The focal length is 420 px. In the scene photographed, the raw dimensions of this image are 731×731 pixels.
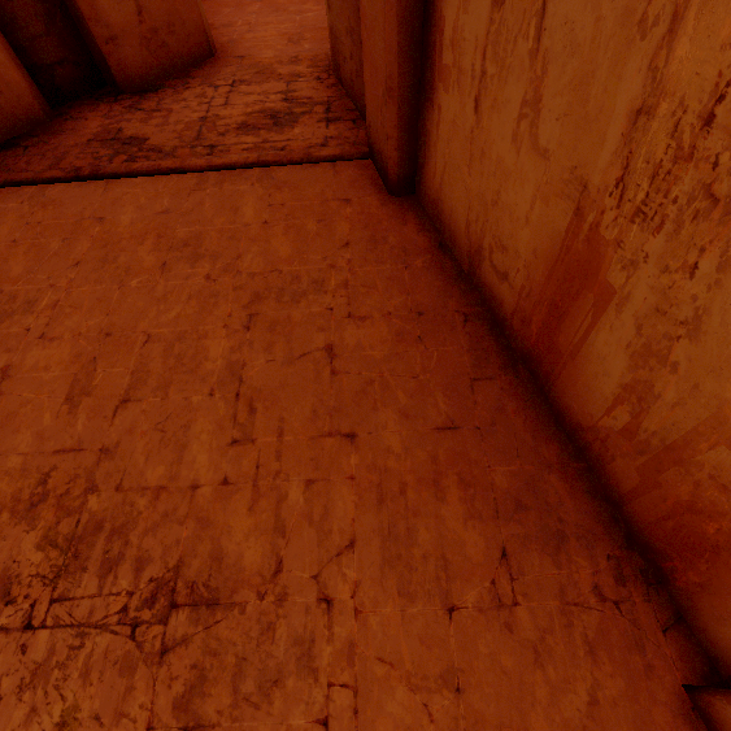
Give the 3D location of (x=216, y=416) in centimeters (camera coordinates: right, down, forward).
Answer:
(-120, 40, 337)

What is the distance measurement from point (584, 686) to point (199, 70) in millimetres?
9173

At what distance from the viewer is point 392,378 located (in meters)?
3.45

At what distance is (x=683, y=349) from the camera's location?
1.91 metres

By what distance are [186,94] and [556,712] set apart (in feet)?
27.7

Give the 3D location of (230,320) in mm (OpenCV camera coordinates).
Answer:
(-1272, -436, 3899)

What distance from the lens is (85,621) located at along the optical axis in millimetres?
2658

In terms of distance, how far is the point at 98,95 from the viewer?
6.66 m

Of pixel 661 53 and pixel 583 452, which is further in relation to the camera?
pixel 583 452

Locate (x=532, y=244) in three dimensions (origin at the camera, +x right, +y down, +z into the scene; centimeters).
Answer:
(114, -83, 281)

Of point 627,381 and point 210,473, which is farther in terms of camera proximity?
point 210,473

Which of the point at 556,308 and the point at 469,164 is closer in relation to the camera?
the point at 556,308

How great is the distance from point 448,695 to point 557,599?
835 mm

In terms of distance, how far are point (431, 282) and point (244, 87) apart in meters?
5.12

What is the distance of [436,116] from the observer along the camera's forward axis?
3.63m

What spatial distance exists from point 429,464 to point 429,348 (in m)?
1.02

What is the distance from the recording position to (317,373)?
3524mm

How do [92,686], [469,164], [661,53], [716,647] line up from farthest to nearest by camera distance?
[469,164] > [92,686] > [716,647] > [661,53]

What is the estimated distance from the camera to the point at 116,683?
8.14 ft

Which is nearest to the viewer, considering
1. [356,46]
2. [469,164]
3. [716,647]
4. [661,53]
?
[661,53]

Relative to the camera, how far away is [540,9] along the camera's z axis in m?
2.10

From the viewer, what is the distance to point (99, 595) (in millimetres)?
2731

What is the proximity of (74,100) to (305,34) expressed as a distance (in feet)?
13.7
